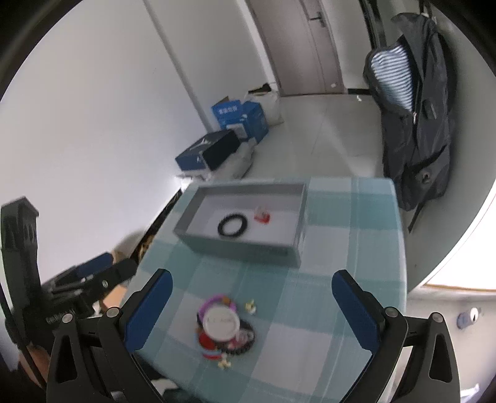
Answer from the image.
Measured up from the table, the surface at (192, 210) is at 5 cm.
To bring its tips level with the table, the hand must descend 12 cm.
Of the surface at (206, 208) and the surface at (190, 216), the surface at (190, 216) is higher.
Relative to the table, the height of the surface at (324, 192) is 0 cm.
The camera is 23 cm above the table.
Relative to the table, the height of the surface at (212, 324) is 3 cm.
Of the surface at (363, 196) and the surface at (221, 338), the surface at (363, 196) is lower.
